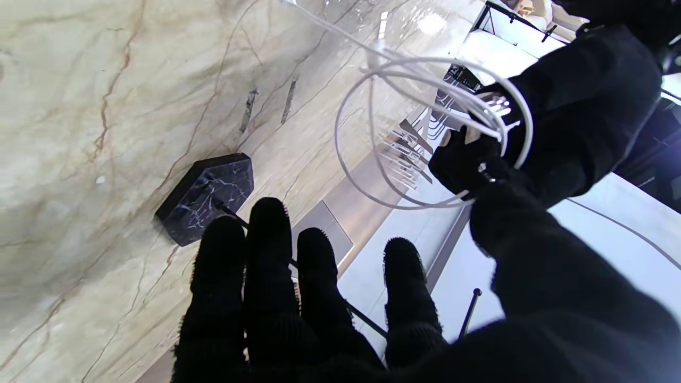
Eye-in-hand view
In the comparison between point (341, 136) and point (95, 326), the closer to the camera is point (95, 326).
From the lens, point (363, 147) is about 64.6 cm away.
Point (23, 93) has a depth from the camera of 11.6 cm.
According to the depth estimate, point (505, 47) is 384.2 cm from the camera.
